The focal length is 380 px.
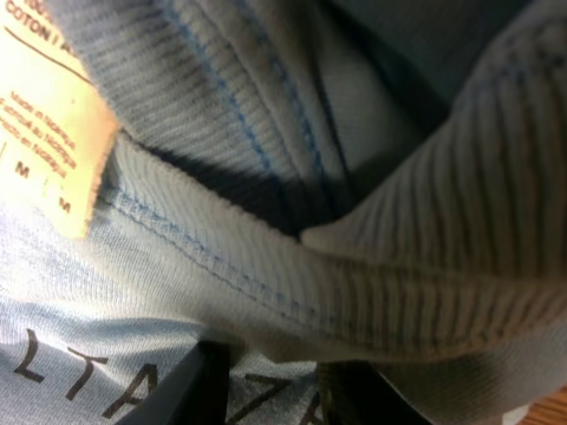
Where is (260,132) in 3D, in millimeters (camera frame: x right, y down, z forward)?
(-4, -15, 71)

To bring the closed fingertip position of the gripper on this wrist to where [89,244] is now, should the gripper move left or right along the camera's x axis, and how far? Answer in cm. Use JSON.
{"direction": "left", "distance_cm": 4.3}

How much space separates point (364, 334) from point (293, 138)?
3.9cm

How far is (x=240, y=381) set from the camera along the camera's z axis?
96 mm

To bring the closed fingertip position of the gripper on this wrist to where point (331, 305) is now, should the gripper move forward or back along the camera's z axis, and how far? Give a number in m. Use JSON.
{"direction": "back", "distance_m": 0.024}

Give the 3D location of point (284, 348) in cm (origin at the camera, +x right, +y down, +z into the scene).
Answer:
(0.0, 2.8, 7.9)

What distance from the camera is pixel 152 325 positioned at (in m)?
0.098

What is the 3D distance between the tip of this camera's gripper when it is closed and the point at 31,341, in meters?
0.080

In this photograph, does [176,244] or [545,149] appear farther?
[176,244]

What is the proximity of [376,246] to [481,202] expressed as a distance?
17 millimetres

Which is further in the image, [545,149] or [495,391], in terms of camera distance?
[495,391]

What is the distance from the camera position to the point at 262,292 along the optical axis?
75mm

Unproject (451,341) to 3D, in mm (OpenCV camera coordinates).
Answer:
(30, 23, 69)

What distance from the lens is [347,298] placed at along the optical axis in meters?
0.069

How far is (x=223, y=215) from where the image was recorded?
2.89 inches

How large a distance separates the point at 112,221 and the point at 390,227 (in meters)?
0.058

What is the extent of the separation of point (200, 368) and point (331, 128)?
0.052 meters

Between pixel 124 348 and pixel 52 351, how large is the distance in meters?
0.031

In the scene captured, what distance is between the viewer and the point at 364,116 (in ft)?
0.236

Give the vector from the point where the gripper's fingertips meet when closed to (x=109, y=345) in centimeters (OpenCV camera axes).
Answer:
(-4.6, 0.3, 1.1)

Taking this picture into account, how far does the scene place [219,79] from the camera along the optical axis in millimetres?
68

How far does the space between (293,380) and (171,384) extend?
1.49 inches

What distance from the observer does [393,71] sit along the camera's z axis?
0.070 m

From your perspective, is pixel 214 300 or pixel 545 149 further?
pixel 214 300

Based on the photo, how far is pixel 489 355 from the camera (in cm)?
8.0
